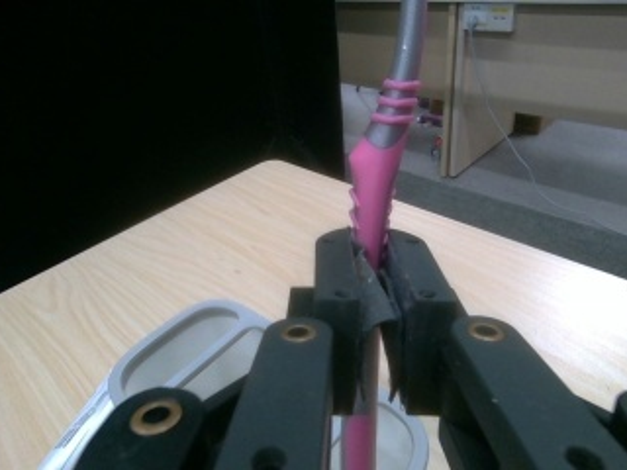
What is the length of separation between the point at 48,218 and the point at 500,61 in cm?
144.2

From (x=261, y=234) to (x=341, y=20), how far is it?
1.557m

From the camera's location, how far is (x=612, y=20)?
3.870ft

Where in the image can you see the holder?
(196, 357)

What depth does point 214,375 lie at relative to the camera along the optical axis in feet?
0.730

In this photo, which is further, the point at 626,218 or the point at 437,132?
the point at 437,132

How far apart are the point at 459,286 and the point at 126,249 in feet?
1.226

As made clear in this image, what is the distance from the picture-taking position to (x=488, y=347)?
64 mm

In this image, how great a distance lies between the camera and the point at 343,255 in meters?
0.089

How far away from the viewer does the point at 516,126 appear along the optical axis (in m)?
2.071

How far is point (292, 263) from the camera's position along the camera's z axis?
0.445 m

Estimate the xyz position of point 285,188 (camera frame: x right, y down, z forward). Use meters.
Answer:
(-0.038, -0.062, 0.577)

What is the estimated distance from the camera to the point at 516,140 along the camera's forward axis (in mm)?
2004

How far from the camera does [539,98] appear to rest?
142.4 cm

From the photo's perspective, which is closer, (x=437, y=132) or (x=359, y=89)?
(x=437, y=132)

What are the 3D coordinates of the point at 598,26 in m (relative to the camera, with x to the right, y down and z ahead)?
(0.833, -0.610, 1.208)

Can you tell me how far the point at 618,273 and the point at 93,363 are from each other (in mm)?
1396

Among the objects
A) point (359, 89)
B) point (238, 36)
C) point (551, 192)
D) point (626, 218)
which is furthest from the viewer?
point (359, 89)

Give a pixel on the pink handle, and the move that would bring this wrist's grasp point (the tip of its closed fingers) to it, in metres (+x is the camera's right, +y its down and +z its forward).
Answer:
(373, 185), offset (0.000, -0.017, -0.025)
